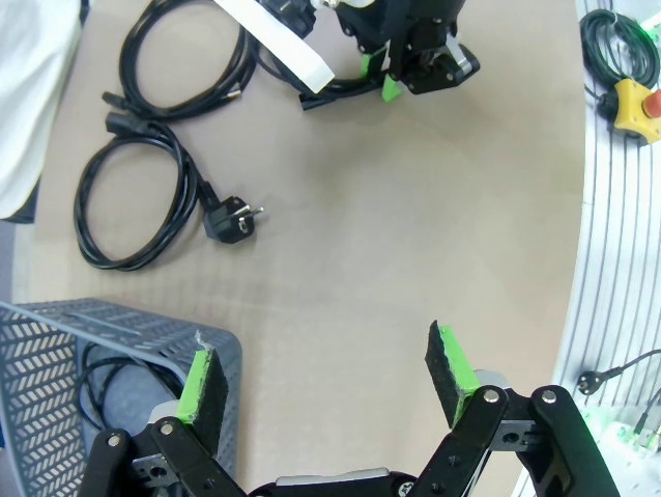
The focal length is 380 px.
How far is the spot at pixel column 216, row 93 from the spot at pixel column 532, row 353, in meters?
About 0.383 m
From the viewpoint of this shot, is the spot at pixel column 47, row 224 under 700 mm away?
Yes
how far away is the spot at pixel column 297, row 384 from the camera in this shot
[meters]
About 0.328 m
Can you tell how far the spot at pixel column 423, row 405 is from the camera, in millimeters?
About 318 mm
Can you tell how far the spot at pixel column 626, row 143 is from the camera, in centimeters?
About 42.8 cm
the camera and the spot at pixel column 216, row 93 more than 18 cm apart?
Yes
